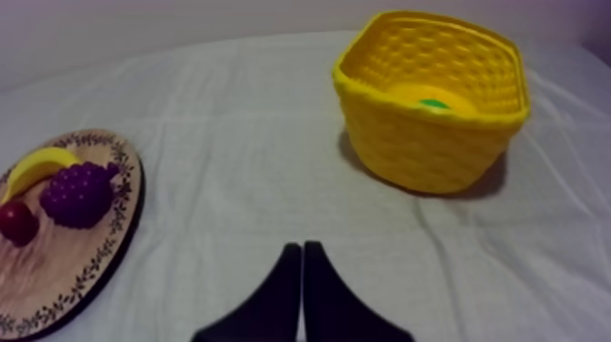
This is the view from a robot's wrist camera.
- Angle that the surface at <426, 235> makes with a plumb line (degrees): 90°
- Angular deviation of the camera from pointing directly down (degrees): 43°
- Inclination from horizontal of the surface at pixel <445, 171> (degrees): 84°
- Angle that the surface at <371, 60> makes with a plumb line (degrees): 8°
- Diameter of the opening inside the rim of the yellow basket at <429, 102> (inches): 8.4 inches
